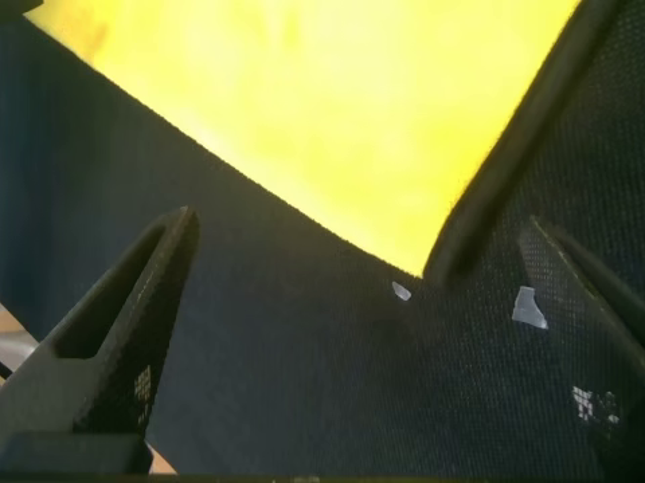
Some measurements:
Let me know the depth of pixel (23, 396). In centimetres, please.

6.9 centimetres

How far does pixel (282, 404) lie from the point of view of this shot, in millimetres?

216 millimetres

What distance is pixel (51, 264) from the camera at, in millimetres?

308 millimetres

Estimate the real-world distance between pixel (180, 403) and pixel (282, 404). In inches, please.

3.1 inches

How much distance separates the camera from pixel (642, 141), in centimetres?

12.8 centimetres

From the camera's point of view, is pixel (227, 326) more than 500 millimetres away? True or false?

False

